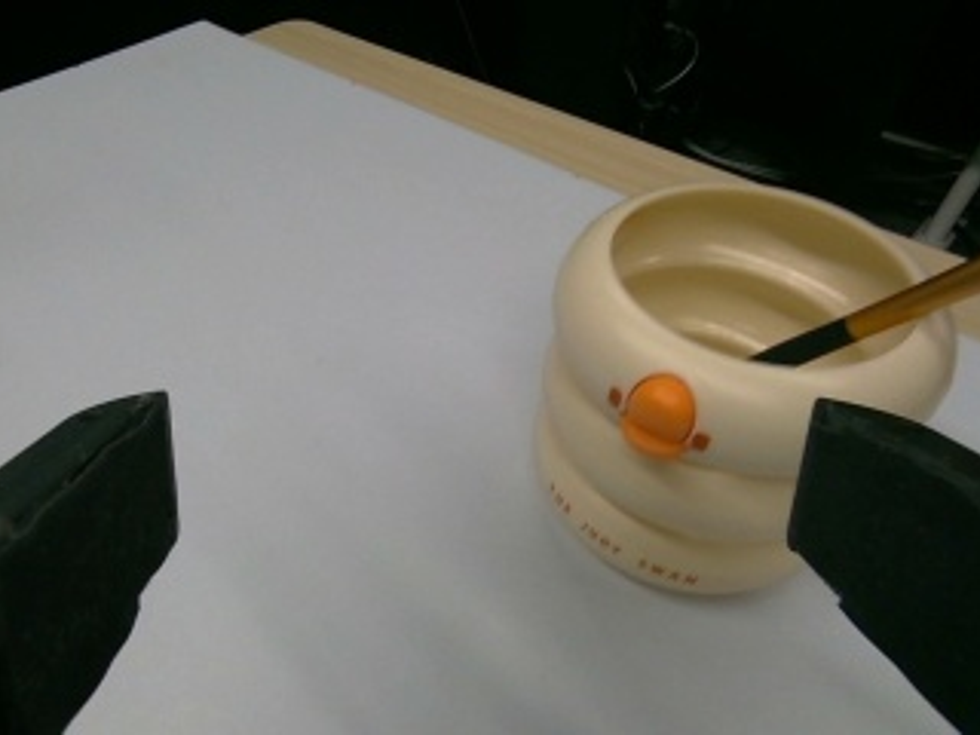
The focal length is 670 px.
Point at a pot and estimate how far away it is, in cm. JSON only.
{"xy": [748, 399], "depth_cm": 15.3}
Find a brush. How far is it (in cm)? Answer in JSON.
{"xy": [917, 301], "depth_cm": 15.2}
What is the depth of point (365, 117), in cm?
45.6
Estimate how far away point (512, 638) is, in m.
0.210
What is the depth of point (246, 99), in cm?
48.3
